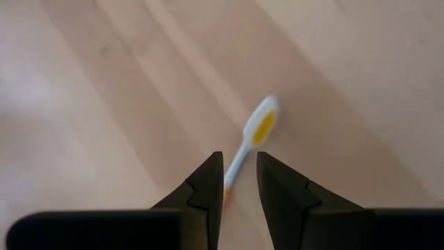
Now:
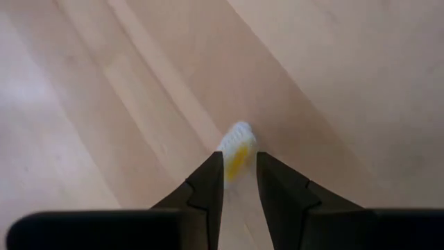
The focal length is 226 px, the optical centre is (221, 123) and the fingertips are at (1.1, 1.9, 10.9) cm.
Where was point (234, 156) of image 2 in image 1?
[262, 127]
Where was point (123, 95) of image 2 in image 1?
[157, 80]
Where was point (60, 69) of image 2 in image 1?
[94, 59]
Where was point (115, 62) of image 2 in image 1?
[149, 51]
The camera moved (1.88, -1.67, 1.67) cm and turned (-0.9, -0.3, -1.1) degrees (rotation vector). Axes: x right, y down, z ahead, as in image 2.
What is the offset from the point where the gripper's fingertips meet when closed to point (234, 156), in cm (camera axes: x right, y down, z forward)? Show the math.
In image 1: (262, 127)
Lens distortion: small
Corrected for the turn = (262, 127) rotated by (0.9, 0.3, 1.1) degrees = (263, 124)
Shift in y = 124 - 156 = -32 px
Pixels from centre = 124 - 123 = 1 px
Depth = (focal length × move down - pixels from centre × move ahead) / shift = (226 × (-1.67) - 1 × 1.67) / (-32) = (-377.42 - 1.67) / (-32) = -379.09 / (-32) = 11.8 cm
Right of the camera = (x - centre x) × depth / focal length = (234 - 221) × 11.8 / 226 = 0.7 cm
Down from the camera = (y - centre y) × depth / focal length = (156 - 123) × 11.8 / 226 = 1.7 cm
Offset = (right, down, depth) - fingertips = (0.7, 1.7, 11.8) - (1.1, 1.9, 10.9) = (-0.4, -0.2, 0.9) cm
Would the fingertips close on that exact spot? maybe
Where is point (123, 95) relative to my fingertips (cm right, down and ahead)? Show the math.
In image 1: (157, 80)
Lens distortion: small
Corrected for the turn = (157, 80) rotated by (0.9, 0.3, 1.1) degrees = (159, 75)
Shift in x = 159 - 123 = 36 px
Pixels from centre = 159 - 221 = -62 px
Depth = (focal length × move right - pixels from centre × move ahead) / shift = (226 × 1.88 - (-62) × 1.67) / 36 = (424.88 - (-103.54)) / 36 = 528.42 / 36 = 14.7 cm
Right of the camera = (x - centre x) × depth / focal length = (123 - 221) × 14.7 / 226 = -6.4 cm
Down from the camera = (y - centre y) × depth / focal length = (95 - 123) × 14.7 / 226 = -1.8 cm
Offset = (right, down, depth) - fingertips = (-6.4, -1.8, 14.7) - (1.1, 1.9, 10.9) = (-7.5, -3.7, 3.8) cm
Would the fingertips close on that exact spot? no
